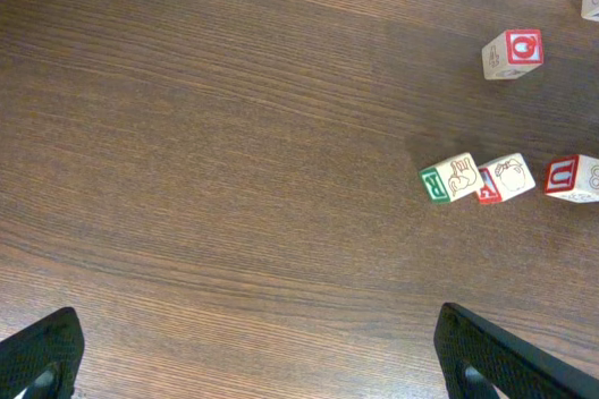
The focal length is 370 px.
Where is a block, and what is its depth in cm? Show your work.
Location: (514, 51)
Edge pixels: (511, 29), (514, 78)
Size in the image = sqrt((514 - 511)^2 + (78 - 29)^2) = 49 px
True size ≈ 4.1 cm
Distance from the camera = focal length * true size / size in the image = 370 * 4.1 / 49 = 31.0 cm
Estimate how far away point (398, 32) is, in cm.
32.9
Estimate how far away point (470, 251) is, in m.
0.312
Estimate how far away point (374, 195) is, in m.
0.314
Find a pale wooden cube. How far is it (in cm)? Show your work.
Location: (580, 176)
Edge pixels: (575, 202), (584, 155)
Size in the image = sqrt((584 - 575)^2 + (202 - 155)^2) = 48 px
True size ≈ 4.0 cm
Distance from the camera = focal length * true size / size in the image = 370 * 4.0 / 48 = 30.8 cm
